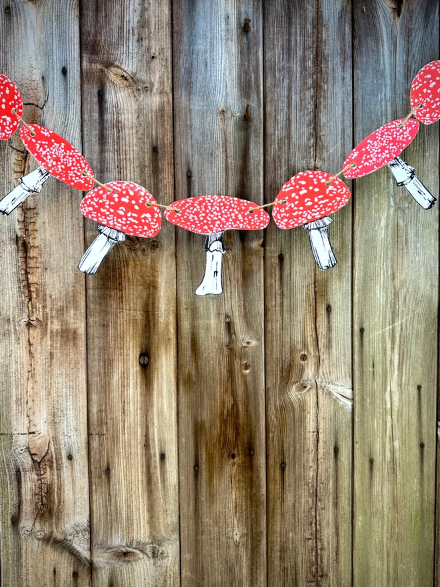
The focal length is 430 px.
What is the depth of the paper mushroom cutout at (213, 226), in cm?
86.5
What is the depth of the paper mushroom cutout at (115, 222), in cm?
83.8
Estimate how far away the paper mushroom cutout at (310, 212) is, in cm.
86.1
